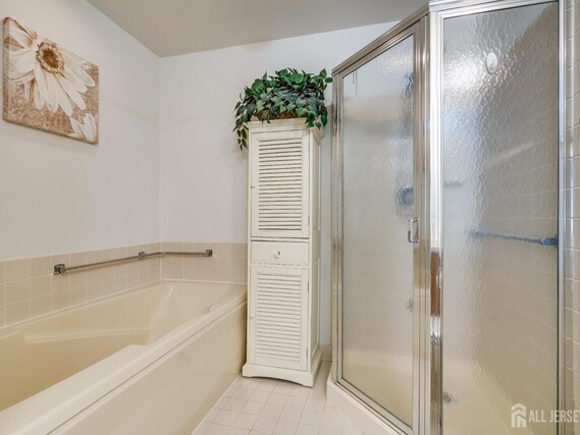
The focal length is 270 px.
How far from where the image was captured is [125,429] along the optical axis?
0.93 m

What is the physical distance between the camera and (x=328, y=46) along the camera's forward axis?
2.02 m

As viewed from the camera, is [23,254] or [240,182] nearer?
[23,254]

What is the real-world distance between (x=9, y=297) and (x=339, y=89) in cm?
204

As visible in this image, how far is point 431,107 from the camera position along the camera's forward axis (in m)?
1.09

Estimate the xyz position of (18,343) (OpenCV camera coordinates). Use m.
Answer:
(-1.25, 0.58, 1.25)

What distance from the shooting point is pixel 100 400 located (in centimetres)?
86

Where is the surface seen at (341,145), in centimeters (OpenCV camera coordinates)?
(31, -43, 160)

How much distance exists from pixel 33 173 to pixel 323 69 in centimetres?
181

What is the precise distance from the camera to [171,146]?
2.32 m

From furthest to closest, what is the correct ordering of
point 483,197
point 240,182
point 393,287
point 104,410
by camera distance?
point 240,182 > point 393,287 > point 483,197 > point 104,410

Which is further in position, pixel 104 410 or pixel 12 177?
pixel 12 177

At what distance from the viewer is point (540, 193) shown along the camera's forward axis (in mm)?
1015

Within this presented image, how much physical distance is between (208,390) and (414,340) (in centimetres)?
111

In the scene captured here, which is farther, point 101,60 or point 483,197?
point 101,60

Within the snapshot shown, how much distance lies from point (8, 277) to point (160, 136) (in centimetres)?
145

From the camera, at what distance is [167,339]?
1189mm

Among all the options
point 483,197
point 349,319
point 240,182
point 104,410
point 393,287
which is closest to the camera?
point 104,410

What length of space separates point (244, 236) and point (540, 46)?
195 centimetres

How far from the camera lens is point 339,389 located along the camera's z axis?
1.52 m

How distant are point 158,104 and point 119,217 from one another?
3.46 feet

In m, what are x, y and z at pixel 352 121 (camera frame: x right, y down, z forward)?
(0.36, -0.55, 1.54)

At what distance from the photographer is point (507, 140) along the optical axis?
3.44 ft
